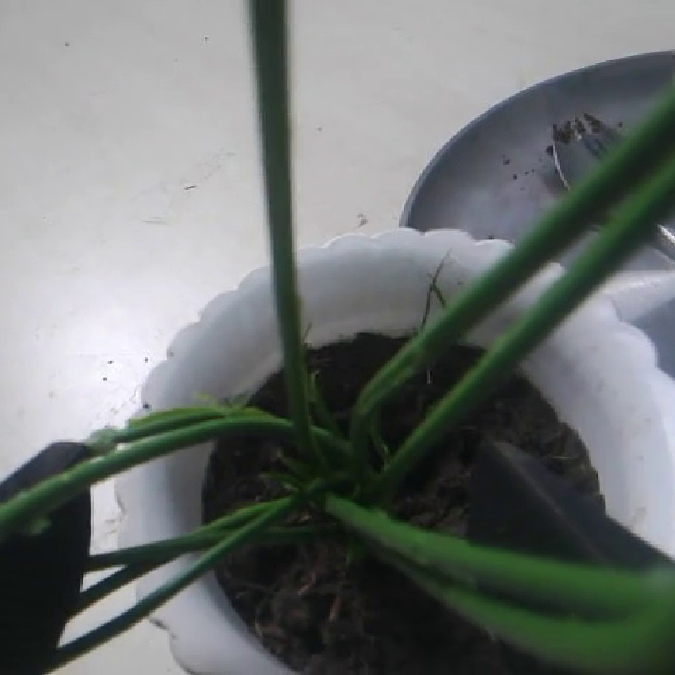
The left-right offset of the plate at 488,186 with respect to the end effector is 8.3cm right.
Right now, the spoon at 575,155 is 20.6cm from the gripper tips.
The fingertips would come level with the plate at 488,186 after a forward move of 17.5cm.
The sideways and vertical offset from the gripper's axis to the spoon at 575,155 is 11.3cm right and 3.4cm up.
